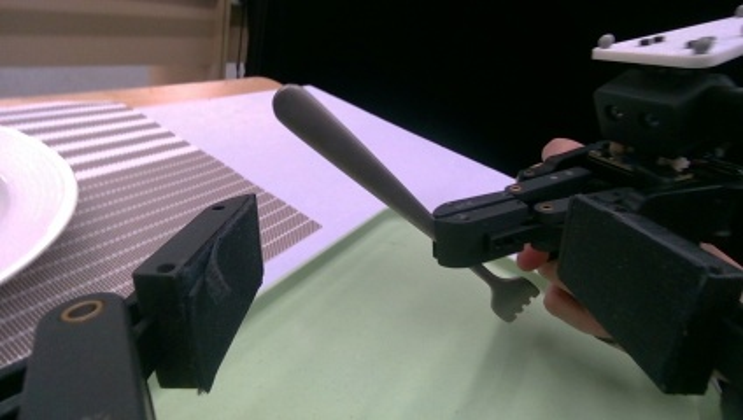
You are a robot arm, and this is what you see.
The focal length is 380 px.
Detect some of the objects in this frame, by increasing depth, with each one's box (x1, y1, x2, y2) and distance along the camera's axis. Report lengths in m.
white plate: [0, 126, 77, 284]; 0.222 m
green tray: [149, 212, 720, 420]; 0.237 m
striped woven placemat: [0, 103, 321, 366]; 0.299 m

